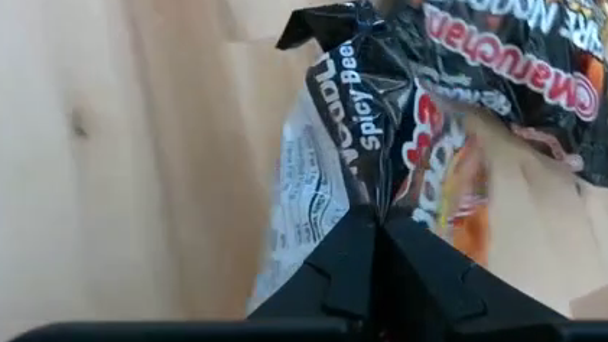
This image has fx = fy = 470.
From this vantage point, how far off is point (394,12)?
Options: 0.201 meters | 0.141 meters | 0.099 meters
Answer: 0.201 meters
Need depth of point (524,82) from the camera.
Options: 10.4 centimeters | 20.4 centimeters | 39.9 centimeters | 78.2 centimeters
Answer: 20.4 centimeters
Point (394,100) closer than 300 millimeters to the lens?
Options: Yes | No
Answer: Yes
